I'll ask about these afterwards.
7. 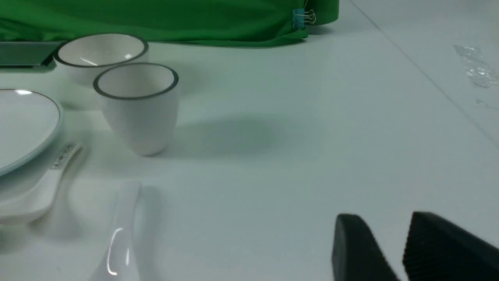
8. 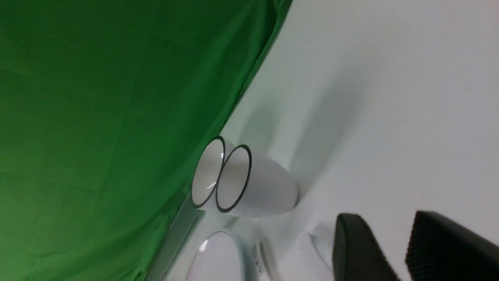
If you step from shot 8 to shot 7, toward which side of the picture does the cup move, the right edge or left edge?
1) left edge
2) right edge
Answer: 1
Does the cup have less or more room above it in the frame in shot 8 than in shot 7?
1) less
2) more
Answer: 2
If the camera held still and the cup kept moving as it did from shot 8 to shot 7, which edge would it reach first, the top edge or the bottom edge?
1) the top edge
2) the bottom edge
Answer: 1
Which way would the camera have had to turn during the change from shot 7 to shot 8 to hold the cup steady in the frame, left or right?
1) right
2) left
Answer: 1
